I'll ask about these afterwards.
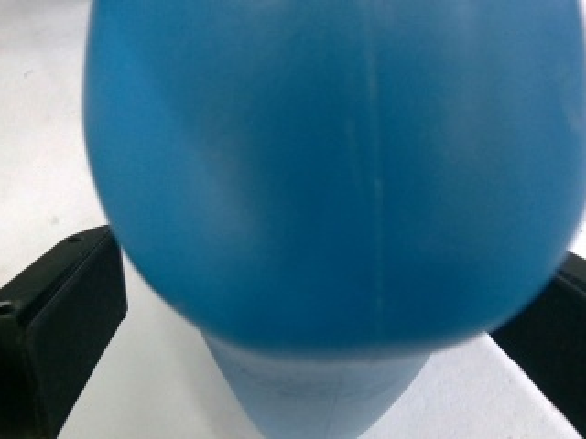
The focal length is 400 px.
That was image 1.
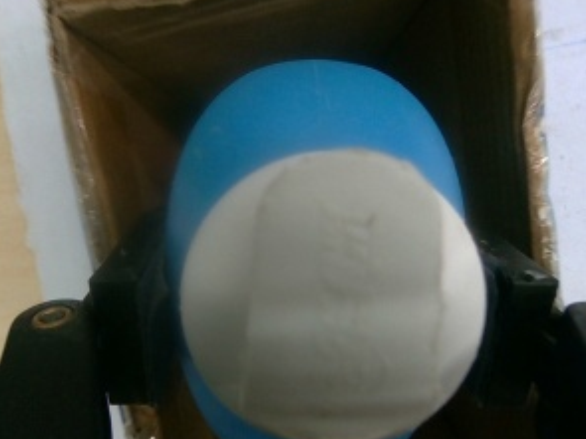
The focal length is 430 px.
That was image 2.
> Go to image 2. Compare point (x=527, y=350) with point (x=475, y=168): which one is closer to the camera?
Point (x=527, y=350).
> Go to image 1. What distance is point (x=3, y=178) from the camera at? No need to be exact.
0.24 m.
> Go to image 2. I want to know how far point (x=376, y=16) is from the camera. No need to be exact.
0.13 m.
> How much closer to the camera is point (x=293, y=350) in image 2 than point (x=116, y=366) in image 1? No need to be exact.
0.11 m.
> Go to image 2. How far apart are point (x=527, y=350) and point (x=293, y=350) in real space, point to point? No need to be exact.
0.04 m.
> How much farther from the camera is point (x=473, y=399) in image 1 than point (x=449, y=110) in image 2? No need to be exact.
0.05 m.
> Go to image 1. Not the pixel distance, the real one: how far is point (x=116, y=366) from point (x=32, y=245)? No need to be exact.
0.09 m.
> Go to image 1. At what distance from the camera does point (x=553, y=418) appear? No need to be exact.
0.17 m.
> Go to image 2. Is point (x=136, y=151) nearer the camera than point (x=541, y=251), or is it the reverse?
Point (x=541, y=251).
